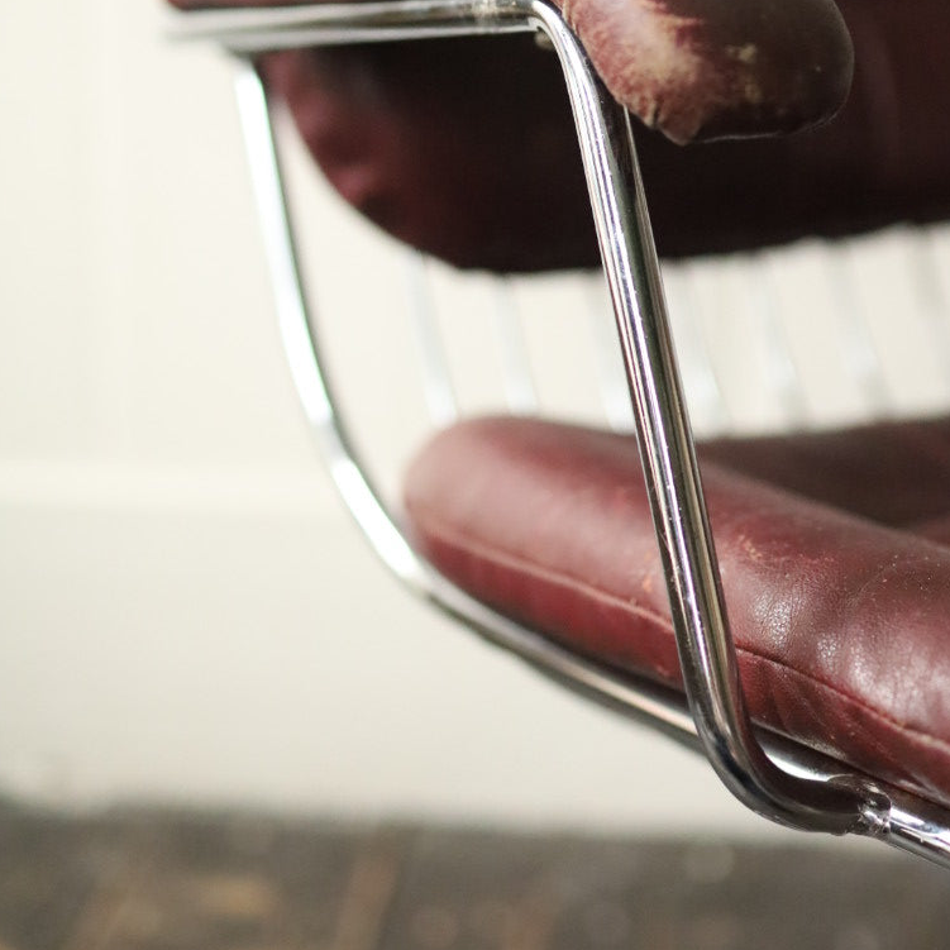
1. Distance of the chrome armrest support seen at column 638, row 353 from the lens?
0.731 metres
